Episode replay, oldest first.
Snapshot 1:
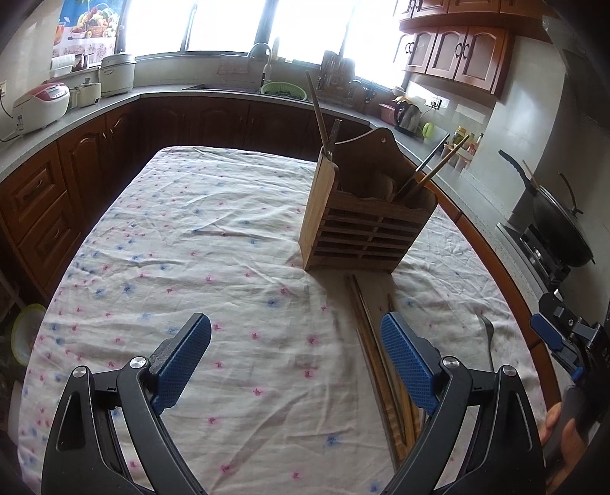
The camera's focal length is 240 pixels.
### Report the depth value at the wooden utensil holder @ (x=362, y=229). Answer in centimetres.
26.1 cm

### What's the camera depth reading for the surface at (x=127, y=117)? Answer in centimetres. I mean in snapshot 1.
90.3 cm

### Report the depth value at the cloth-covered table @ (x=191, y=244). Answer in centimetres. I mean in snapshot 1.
28.1 cm

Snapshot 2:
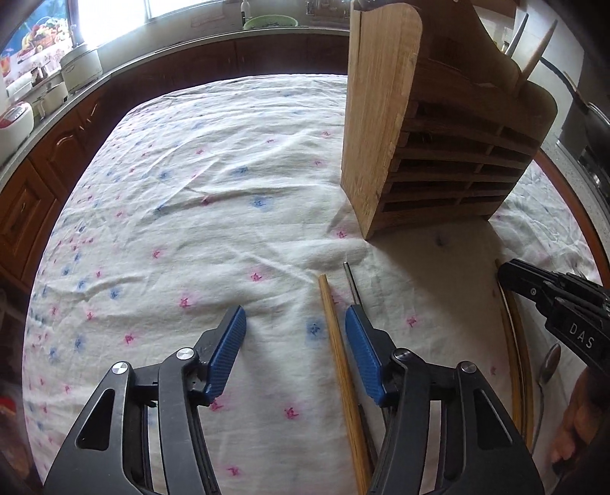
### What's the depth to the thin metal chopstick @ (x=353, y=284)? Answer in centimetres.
12.9 cm

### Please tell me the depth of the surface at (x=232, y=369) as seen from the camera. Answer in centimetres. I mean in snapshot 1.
18.4 cm

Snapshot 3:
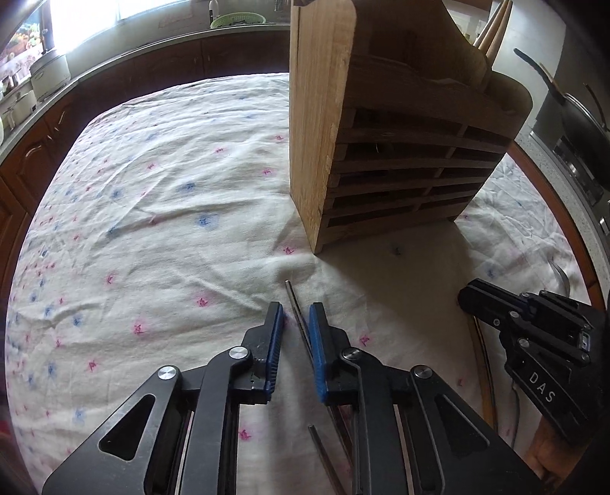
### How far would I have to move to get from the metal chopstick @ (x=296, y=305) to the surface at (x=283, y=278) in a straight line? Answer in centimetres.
1.7 cm

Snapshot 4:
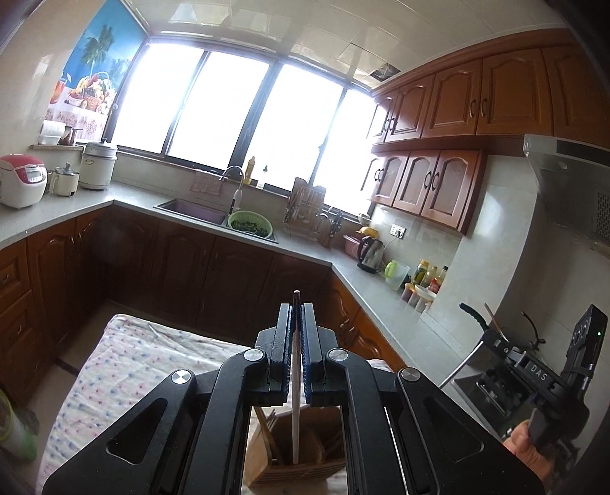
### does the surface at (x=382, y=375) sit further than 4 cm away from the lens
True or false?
true

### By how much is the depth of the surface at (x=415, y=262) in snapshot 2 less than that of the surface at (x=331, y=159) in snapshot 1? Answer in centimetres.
9.5 cm

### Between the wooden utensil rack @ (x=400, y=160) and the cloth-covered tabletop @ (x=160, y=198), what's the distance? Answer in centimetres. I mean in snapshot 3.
16.7 cm

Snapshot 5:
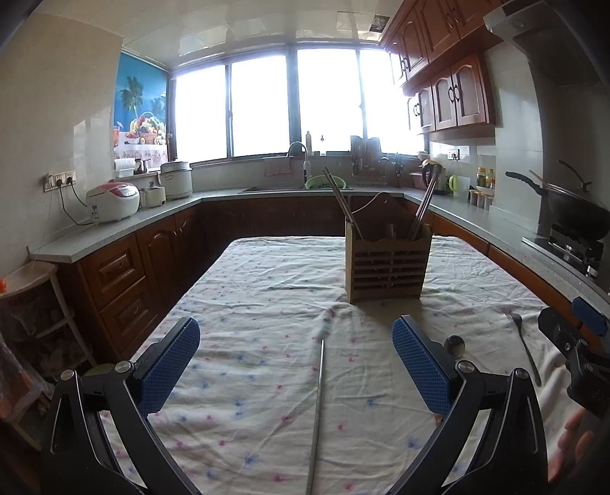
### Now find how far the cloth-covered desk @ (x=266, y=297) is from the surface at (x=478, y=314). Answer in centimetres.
39.0 cm

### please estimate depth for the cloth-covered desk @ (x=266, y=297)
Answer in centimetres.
41.8 cm

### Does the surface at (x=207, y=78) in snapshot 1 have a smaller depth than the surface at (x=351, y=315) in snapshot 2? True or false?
false

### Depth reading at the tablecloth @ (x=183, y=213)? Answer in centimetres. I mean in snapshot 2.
15.9 cm

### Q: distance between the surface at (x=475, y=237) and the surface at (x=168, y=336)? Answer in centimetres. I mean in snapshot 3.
24.4 cm

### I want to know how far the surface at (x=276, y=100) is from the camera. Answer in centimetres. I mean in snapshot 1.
109.7 cm

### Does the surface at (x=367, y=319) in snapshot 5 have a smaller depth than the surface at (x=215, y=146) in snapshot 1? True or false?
true

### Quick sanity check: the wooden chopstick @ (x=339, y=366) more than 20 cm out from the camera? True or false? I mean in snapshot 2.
false

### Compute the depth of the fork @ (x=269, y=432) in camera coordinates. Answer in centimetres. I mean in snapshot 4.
19.8 cm

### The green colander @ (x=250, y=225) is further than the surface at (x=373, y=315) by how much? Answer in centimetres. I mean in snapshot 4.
67.1 cm

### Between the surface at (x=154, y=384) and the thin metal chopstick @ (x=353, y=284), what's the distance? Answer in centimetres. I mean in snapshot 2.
11.0 cm

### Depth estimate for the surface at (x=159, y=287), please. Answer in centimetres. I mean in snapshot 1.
22.5 cm

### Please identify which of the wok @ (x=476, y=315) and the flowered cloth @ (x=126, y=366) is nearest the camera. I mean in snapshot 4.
the flowered cloth

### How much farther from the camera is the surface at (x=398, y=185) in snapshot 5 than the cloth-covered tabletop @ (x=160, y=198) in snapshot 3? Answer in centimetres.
154.3 cm

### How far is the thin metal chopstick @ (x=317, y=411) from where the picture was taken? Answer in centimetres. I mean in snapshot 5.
19.9 cm

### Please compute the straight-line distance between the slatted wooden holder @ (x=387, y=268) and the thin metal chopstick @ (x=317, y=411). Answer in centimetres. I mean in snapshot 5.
25.2 cm

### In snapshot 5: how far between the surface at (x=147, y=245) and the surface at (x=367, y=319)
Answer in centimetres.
108.6 cm

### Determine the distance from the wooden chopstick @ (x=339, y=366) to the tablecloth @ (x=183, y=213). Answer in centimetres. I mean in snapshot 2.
14.4 cm

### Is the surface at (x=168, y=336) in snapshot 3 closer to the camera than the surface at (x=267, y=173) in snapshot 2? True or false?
true

